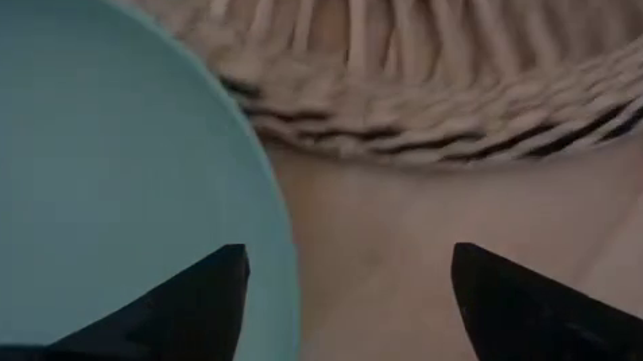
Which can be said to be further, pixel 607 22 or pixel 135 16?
pixel 607 22

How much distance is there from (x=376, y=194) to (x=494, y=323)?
2.87 inches

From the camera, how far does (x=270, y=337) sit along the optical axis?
144 millimetres

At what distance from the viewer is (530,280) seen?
0.267 feet

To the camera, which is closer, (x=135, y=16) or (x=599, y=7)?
(x=135, y=16)

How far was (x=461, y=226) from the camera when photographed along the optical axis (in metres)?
0.156

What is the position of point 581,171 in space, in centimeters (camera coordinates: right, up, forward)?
(9.6, 0.3, 16.2)

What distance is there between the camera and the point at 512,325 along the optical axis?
0.080m

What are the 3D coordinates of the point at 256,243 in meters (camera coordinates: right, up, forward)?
(-0.021, -0.021, 0.142)

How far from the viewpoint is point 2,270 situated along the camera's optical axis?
0.459 feet

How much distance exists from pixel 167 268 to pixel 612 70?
16.8 cm

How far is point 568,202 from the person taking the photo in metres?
0.161

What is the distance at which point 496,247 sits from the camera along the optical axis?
0.157 meters

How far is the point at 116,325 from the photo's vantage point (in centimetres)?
6.3

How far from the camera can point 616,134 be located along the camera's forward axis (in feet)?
0.512

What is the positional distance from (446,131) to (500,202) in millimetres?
37

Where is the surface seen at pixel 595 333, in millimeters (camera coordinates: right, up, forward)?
(39, -22, 62)

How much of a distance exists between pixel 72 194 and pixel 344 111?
94mm

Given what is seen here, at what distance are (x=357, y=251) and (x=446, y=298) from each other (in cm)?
3.6

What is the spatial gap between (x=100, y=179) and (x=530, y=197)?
151 millimetres
